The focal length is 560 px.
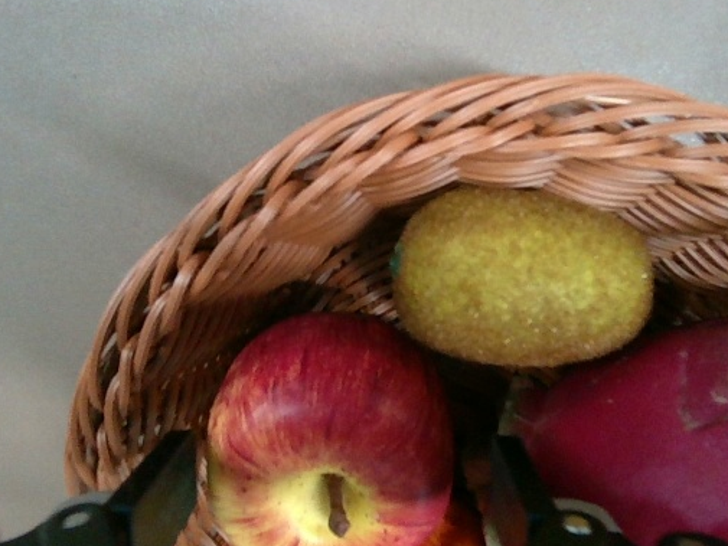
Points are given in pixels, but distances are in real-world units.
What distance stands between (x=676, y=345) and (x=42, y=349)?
8.40 inches

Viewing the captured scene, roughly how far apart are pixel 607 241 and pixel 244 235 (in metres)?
0.08

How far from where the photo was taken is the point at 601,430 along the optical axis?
0.423 ft

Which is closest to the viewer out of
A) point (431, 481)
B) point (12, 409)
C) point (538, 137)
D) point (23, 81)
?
point (538, 137)

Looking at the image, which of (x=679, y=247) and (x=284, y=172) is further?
(x=679, y=247)

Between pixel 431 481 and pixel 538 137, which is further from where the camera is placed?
pixel 431 481

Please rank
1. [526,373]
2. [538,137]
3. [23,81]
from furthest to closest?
1. [23,81]
2. [526,373]
3. [538,137]

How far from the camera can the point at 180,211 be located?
0.637 ft

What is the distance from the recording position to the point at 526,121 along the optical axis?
0.387ft

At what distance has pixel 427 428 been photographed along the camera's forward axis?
0.456 feet

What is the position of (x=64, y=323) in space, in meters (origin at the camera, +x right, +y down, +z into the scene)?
(-0.111, 0.019, 0.210)

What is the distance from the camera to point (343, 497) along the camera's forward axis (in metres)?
0.14

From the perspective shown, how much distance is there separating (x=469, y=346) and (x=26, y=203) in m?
0.16

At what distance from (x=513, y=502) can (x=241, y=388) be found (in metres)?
0.07

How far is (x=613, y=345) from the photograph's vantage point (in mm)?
135

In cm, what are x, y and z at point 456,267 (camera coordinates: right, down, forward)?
(2.1, -0.1, 12.8)

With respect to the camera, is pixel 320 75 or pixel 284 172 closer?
pixel 284 172

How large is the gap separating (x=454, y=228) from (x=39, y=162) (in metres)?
0.15

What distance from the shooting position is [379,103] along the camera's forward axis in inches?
4.68

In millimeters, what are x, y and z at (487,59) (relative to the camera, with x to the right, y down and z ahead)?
(39, -68, 174)

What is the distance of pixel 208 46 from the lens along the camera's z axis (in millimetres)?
177

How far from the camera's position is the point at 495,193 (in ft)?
0.44

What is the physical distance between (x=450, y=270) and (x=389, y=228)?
0.148ft
